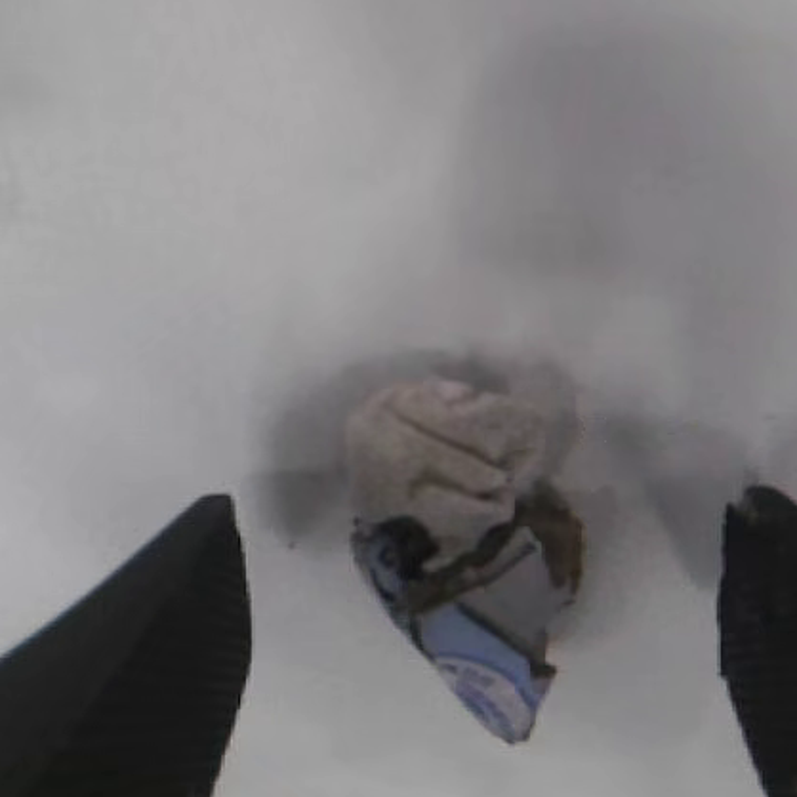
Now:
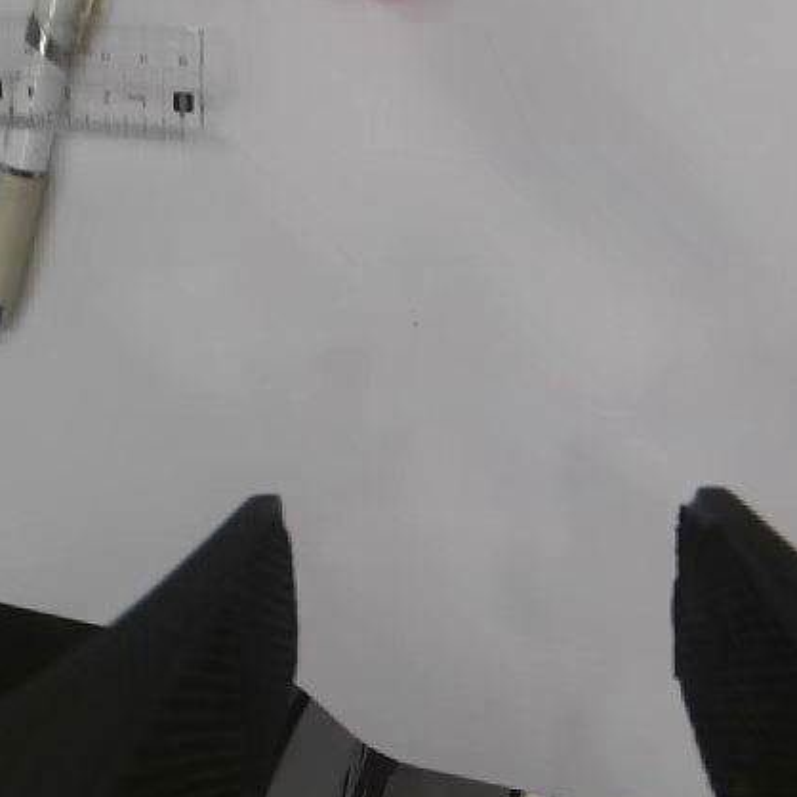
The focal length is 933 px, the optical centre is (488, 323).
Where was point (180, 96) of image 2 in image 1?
out of view
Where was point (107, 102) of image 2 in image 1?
out of view
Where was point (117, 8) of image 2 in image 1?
out of view
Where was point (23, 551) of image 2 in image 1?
out of view
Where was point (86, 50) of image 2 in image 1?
out of view
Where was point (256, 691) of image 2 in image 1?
on the gripper
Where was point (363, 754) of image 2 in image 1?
out of view
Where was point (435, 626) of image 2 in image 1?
out of view
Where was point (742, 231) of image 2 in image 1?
out of view
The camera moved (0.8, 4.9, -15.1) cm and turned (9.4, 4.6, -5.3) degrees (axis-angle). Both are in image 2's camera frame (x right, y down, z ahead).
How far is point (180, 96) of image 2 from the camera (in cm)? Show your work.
Match in image 1: out of view, so can't triangulate
Depth by eye ≈ 24.7 cm
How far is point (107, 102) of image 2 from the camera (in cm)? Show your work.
Match in image 1: out of view, so can't triangulate
Depth by eye ≈ 24.9 cm
